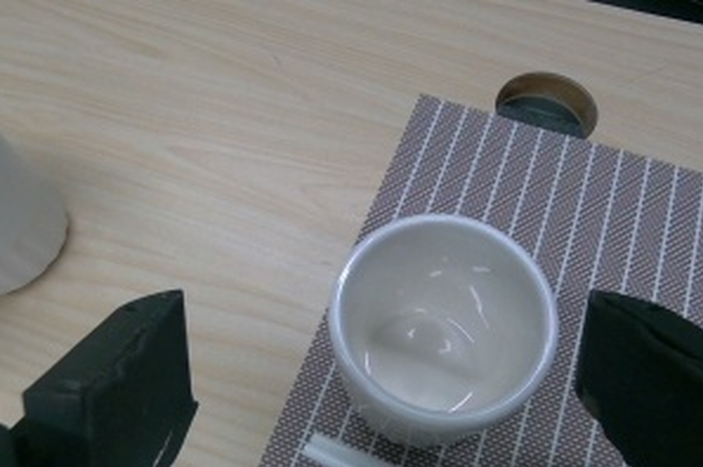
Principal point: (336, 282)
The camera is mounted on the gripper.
Estimate the offset from the camera to the small white cup in centimetres, expressed along x right, y down, z forward.
(4.3, 1.5, 21.1)
